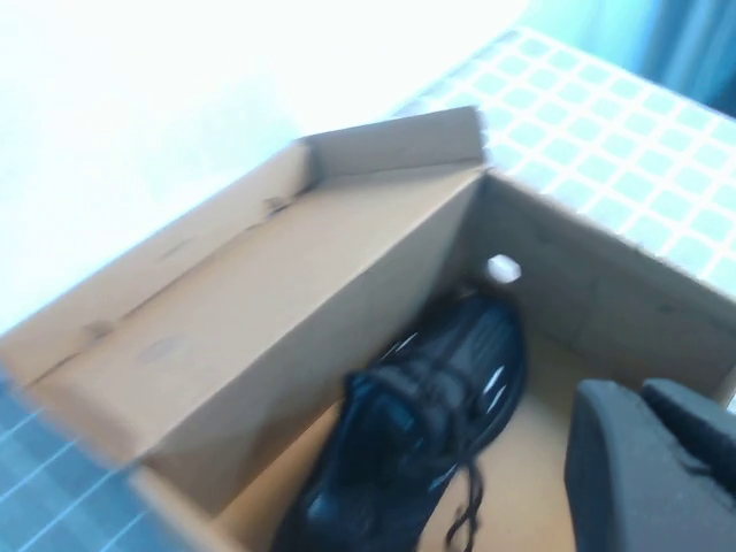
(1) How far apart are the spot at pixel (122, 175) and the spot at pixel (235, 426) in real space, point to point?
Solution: 20.4 centimeters
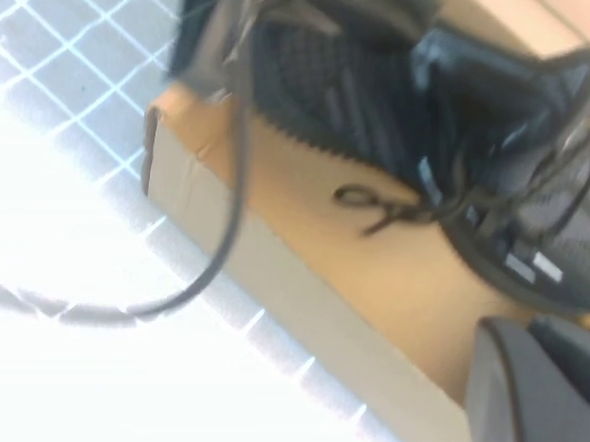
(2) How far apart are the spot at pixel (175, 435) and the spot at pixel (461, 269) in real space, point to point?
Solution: 23.8 centimeters
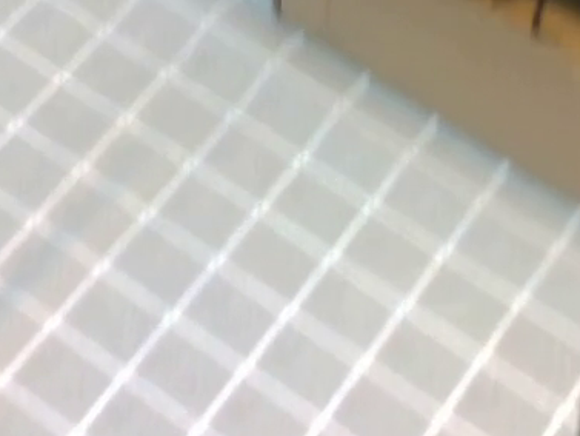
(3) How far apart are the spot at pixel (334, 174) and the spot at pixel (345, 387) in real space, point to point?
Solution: 12.0 centimeters
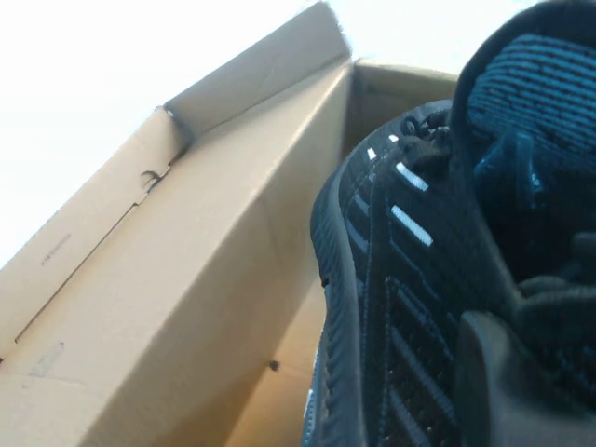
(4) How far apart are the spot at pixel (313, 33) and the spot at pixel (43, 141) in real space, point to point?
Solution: 20.0 centimeters
